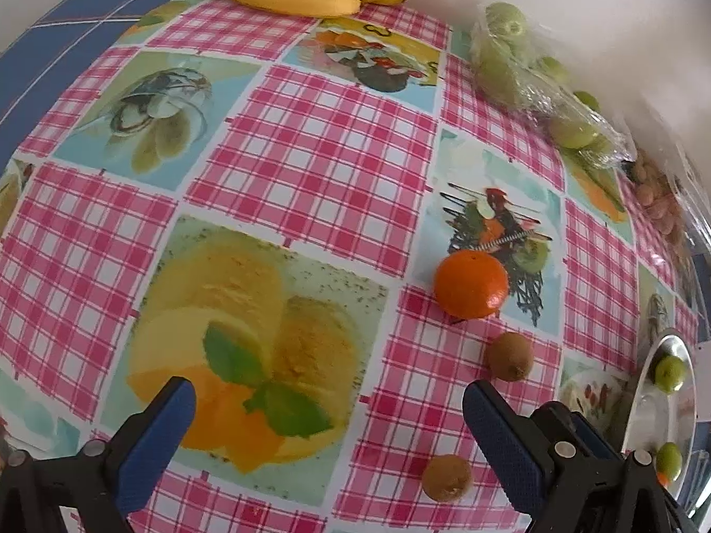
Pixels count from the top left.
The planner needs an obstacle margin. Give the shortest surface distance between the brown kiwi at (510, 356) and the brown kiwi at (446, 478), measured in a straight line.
0.046 meters
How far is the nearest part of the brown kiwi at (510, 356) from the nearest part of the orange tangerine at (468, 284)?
0.017 meters
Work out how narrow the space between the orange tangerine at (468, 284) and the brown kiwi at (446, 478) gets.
0.064 meters
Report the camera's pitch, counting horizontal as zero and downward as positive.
67°
